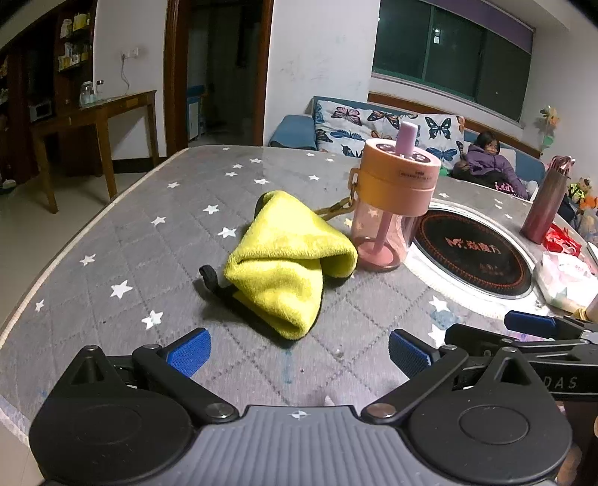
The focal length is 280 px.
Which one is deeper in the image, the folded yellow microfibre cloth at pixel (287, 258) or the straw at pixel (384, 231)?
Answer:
straw
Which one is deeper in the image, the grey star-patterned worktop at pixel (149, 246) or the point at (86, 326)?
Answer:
grey star-patterned worktop at pixel (149, 246)
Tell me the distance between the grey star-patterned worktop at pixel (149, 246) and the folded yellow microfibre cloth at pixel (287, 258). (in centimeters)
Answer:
19.0
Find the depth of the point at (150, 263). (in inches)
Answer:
10.9
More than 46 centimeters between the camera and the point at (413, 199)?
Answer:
no
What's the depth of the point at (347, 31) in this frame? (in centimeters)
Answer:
151.3
